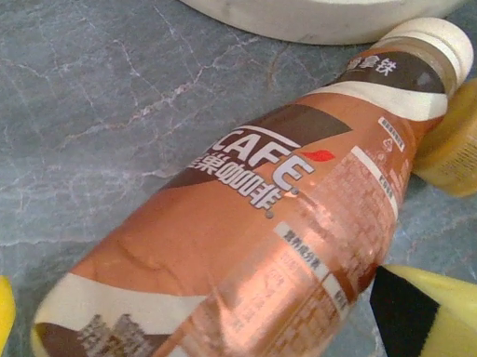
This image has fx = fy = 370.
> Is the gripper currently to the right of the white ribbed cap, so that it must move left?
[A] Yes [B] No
[B] No
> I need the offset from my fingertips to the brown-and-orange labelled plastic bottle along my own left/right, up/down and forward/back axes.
0.4 in to the right; 0.7 in up; 0.5 in back.
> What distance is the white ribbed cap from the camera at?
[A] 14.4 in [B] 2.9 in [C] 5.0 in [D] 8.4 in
[C] 5.0 in
